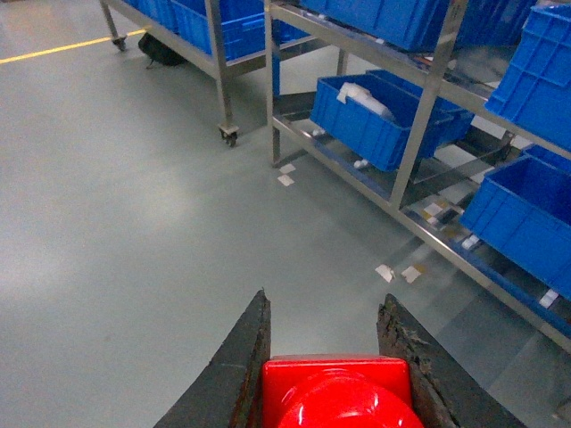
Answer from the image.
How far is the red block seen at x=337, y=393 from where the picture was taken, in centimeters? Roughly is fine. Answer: 7
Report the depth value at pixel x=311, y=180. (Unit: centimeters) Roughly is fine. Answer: 156
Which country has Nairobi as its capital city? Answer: Nairobi is the capital of Kenya.
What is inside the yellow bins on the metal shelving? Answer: The bins are blue, not yellow.
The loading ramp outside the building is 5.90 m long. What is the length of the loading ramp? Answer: 5.90 m
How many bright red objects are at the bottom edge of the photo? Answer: There is one bright red object at the bottom edge.
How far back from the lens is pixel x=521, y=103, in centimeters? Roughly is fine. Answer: 59
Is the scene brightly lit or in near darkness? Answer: The scene is brightly lit.
